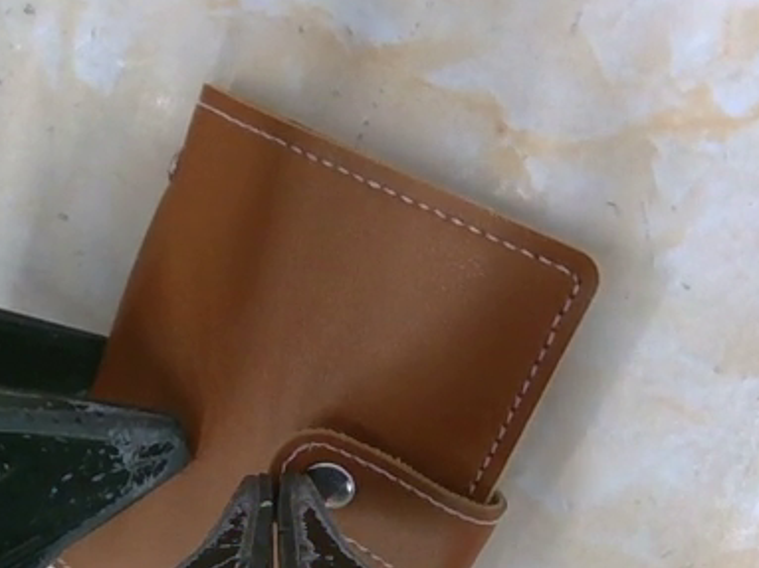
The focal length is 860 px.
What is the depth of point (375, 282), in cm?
14.8
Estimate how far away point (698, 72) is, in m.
0.137
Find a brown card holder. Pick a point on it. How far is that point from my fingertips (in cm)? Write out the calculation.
Where the fingertips would meet: at (279, 494), depth ≈ 14.9 cm
Brown card holder: at (351, 315), depth ≈ 15.0 cm
Forward = object depth - fingertip depth = 15.0 - 14.9 = 0.1 cm
Right of the fingertips ≈ 1.3 cm
Down from the fingertips ≈ -3.1 cm
Total distance = √(forward² + right² + down²) = √(0.1² + 1.3² + (-3.1)²) = 3.4 cm
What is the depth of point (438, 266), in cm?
14.4
